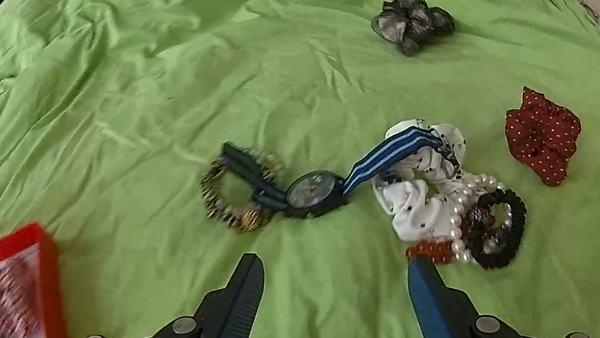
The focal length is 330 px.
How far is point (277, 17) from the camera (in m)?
0.379
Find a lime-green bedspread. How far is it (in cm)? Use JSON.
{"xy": [154, 47], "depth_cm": 36.8}
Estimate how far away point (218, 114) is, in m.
0.287
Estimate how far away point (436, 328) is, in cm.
7.9
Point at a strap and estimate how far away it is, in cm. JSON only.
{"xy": [400, 145], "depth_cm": 20.3}
